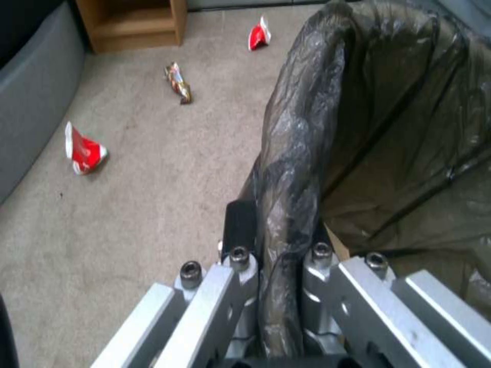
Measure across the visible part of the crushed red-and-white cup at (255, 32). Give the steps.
Actual span ≈ 9.3 cm
Edges: (249, 35), (268, 29)
Apparent span = √((268 − 249)² + (35 − 29)²) = 20 px
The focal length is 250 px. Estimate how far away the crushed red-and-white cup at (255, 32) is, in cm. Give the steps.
Depth = focal length × actual span / apparent span = 250 × 9.3 / 20 = 116.2 cm
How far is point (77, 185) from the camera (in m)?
0.704
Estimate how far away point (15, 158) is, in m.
0.698
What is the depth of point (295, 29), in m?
1.197
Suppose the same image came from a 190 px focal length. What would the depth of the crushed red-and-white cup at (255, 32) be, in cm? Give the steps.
Depth = focal length × actual span / apparent span = 190 × 9.3 / 20 = 88.4 cm
